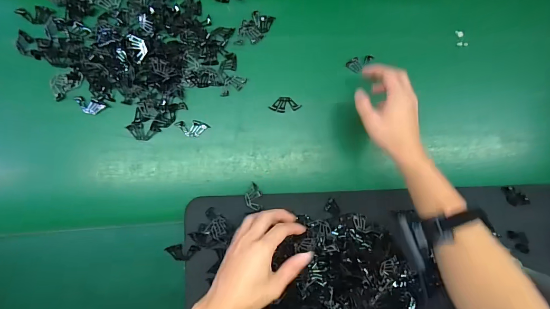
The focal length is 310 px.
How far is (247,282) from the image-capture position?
350 millimetres

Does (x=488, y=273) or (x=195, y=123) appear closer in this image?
(x=488, y=273)

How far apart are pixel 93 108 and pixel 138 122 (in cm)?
6.9

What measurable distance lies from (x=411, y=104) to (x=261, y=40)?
25.8 centimetres

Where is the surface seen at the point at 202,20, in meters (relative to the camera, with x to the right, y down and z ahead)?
(-0.115, -0.214, 0.498)

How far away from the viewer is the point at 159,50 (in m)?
0.482

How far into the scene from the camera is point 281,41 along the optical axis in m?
0.519

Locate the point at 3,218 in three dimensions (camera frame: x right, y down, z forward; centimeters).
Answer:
(-40.2, 9.5, 46.1)

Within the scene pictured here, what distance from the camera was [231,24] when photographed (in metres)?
0.505

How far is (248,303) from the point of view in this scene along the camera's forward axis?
1.129ft

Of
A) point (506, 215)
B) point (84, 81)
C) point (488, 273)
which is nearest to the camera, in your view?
point (488, 273)

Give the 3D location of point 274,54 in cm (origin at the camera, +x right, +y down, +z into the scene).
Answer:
(-0.1, -16.7, 51.8)

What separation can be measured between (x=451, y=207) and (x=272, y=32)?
0.370 metres

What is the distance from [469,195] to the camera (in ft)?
1.798

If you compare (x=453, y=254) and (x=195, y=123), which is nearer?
(x=453, y=254)

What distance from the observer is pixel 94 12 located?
1.583 feet

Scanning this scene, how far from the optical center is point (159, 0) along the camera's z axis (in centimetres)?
49.0

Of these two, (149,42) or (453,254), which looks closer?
(453,254)

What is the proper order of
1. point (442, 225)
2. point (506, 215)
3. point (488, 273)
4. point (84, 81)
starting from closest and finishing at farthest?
point (488, 273) → point (442, 225) → point (84, 81) → point (506, 215)

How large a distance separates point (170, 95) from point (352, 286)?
406 mm

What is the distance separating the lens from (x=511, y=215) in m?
0.549

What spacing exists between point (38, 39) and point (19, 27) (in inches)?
1.27

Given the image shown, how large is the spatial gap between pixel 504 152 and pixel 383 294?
322mm
